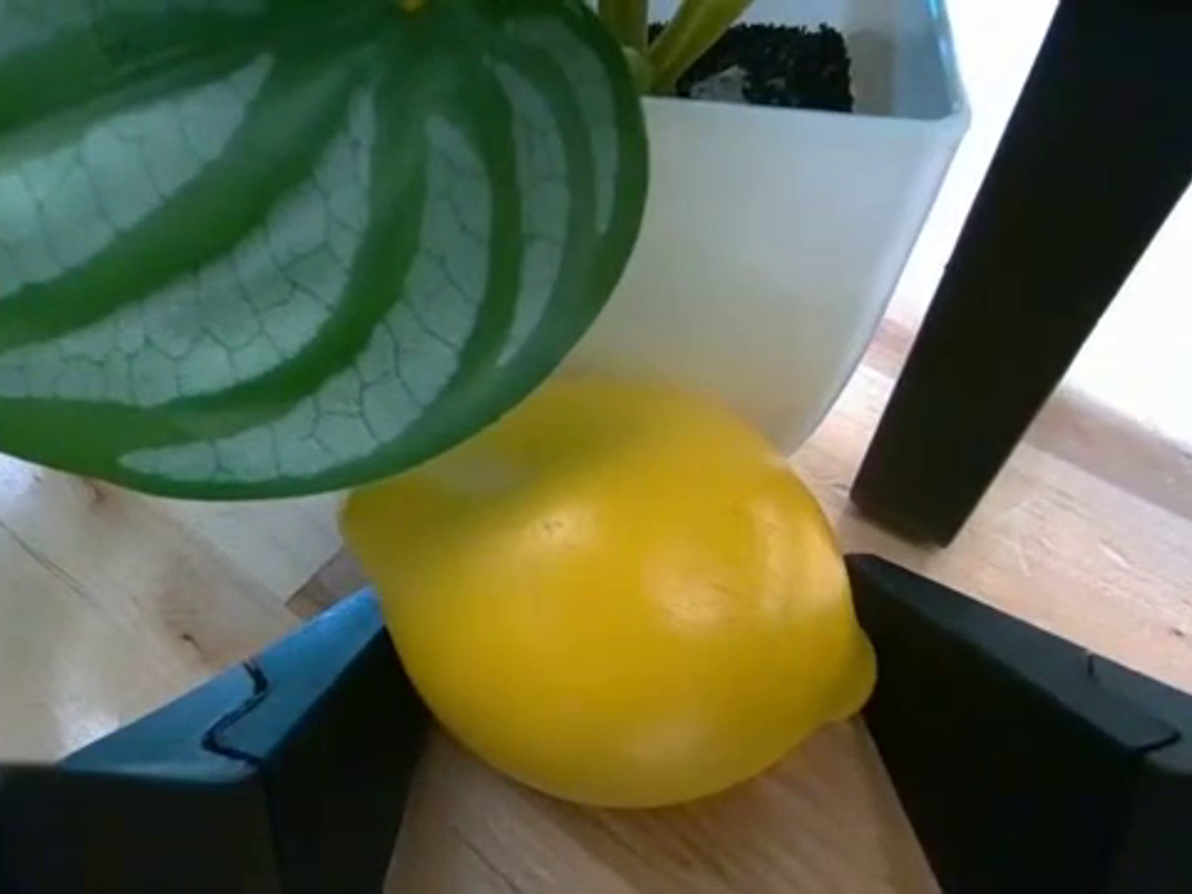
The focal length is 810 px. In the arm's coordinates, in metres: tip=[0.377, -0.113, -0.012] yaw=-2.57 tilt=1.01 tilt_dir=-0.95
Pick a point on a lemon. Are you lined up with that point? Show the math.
Lemon: at (612, 597)
Going straight down, the gripper lands at: (655, 582)
Offset right in the image ≈ -0.005 m
Offset up in the image ≈ -0.017 m
Image right, in the arm's axes = (cos(yaw), sin(yaw)) = (cos(-2.57), sin(-2.57)) = (-0.841, -0.541)
Image up, in the arm's axes = (-sin(yaw), cos(yaw)) = (0.541, -0.841)
Move = offset right × image right + offset up × image up = -0.005 × (-0.841, -0.541) + (-0.017) × (0.541, -0.841) = (-0.005, 0.017) m
New position = tip + move = (0.377, -0.113) + (-0.005, 0.017) = (0.372, -0.096) m
Distance to move = √((-0.005)² + 0.017²) = 0.018 m
Lined up (within 0.02 m)? 0.018 < 0.02, so yes
